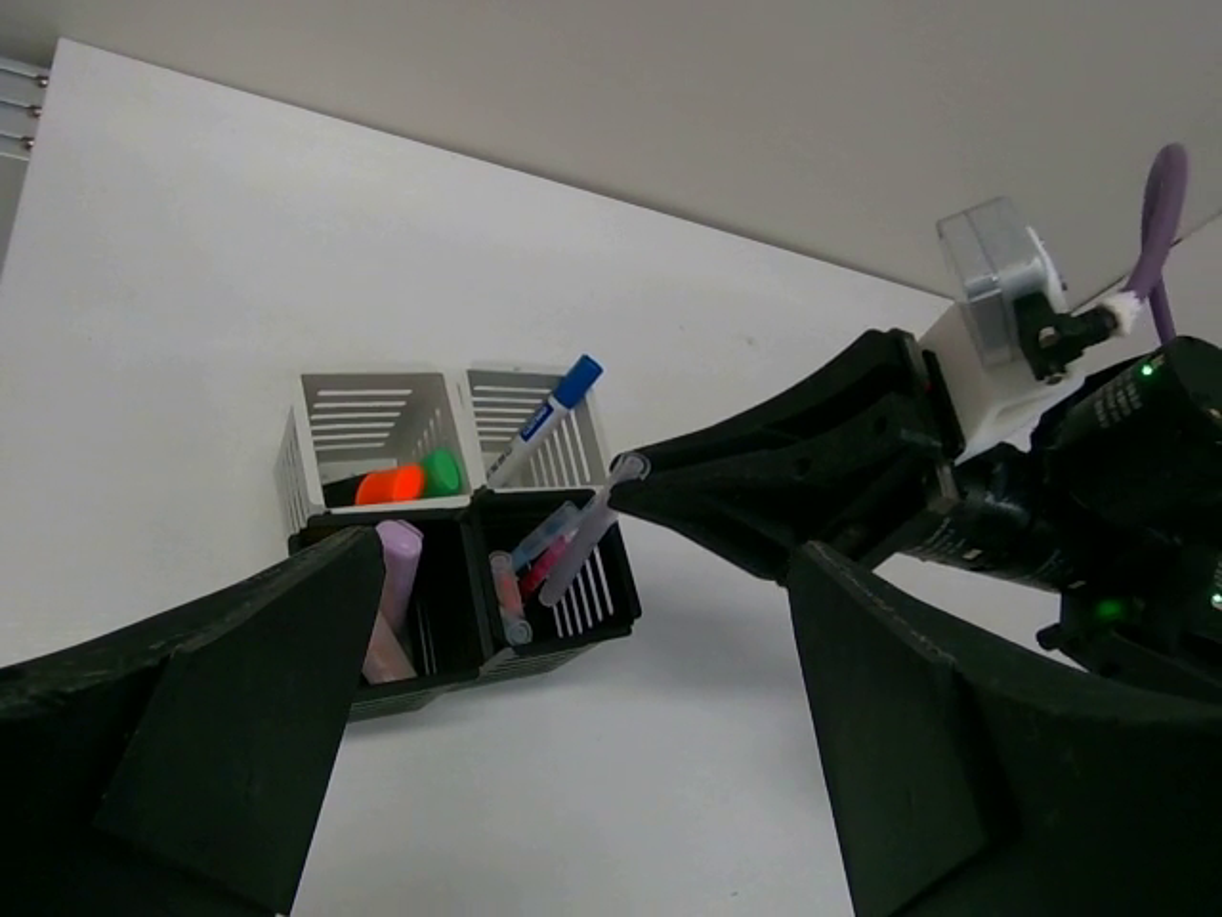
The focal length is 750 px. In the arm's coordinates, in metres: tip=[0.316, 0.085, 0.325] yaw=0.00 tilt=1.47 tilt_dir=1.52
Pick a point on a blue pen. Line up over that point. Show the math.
Blue pen: pixel (583, 373)
Going straight down, the gripper lands at: (319, 788)
Gap right in the image ~ 0.085 m
Gap up in the image ~ 0.220 m
Image right, in the arm's axes = (cos(yaw), sin(yaw)) = (cos(0.00), sin(0.00)) = (1.000, 0.000)
Image up, in the arm's axes = (-sin(yaw), cos(yaw)) = (0.000, 1.000)
Move = gap right * image right + gap up * image up = 0.085 * (1.000, 0.000) + 0.220 * (0.000, 1.000) = (0.085, 0.220) m
Goal = tip + move = (0.316, 0.085) + (0.085, 0.220) = (0.401, 0.305) m
Distance to move = sqrt(0.085**2 + 0.220**2) = 0.236 m
Lined up to begin with (within 0.02 m)? 0.236 >= 0.02, so no
